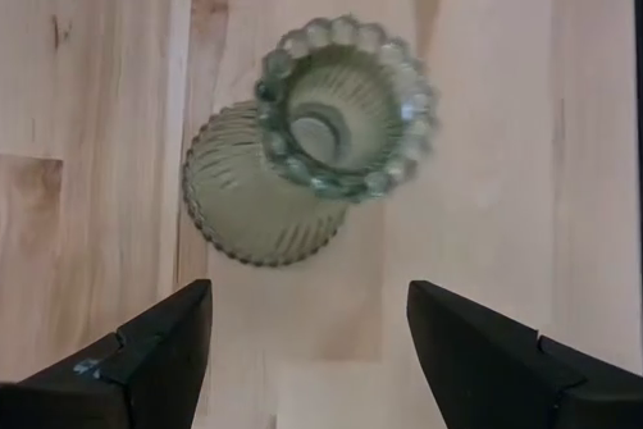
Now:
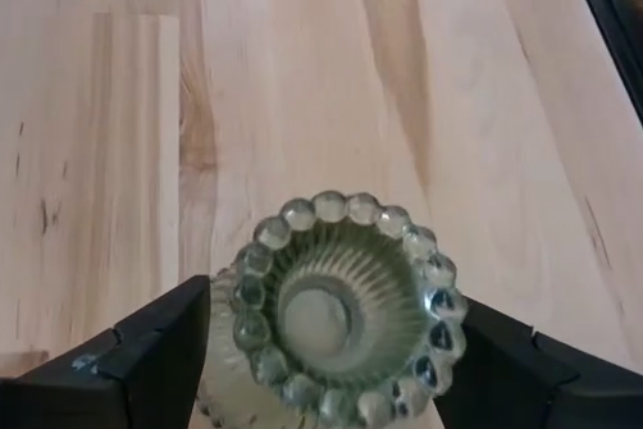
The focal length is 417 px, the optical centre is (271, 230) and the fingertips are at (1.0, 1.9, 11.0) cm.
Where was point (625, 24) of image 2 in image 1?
out of view
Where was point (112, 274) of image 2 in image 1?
[121, 98]
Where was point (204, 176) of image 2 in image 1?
[215, 17]
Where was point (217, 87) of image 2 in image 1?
out of view
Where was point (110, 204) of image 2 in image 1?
[120, 30]
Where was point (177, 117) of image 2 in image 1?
out of view
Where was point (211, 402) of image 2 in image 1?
[204, 217]
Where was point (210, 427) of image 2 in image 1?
[201, 240]
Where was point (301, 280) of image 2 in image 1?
[304, 104]
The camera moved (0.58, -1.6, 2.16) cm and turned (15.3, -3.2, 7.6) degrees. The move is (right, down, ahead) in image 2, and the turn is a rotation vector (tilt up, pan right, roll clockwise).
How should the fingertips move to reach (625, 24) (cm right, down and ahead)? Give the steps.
In image 1: out of view, so can't triangulate
Estimated depth ≈ 23.5 cm
Right of the camera ≈ 20.3 cm
Down from the camera ≈ -11.8 cm
Offset = (right, down, depth) − fingertips = (20.3, -11.8, 23.5) − (1.0, 1.9, 11.0) = (19.3, -13.7, 12.5) cm
Between the fingers? no
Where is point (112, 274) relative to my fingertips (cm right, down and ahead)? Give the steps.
In image 1: (121, 98)
Lens distortion: small
Corrected for the turn = (121, 98) rotated by (-15.3, 3.2, -7.6) degrees = (144, 232)
Disparity in y = 232 − 274 = -42 px
Pixels from centre = 232 − 230 = 2 px
Depth = (focal length × move down − pixels from centre × move ahead) / disparity = (417 × (-1.6) − 2 × 2.16) / (-42) = (-667.2 − 4.32) / (-42) = -671.52 / (-42) = 16.0 cm
Right of the camera = (x − centre x) × depth / focal length = (112 − 271) × 16.0 / 417 = -6.1 cm
Down from the camera = (y − centre y) × depth / focal length = (274 − 230) × 16.0 / 417 = 1.7 cm
Offset = (right, down, depth) − fingertips = (-6.1, 1.7, 16.0) − (1.0, 1.9, 11.0) = (-7.1, -0.2, 5.0) cm
Between the fingers? no
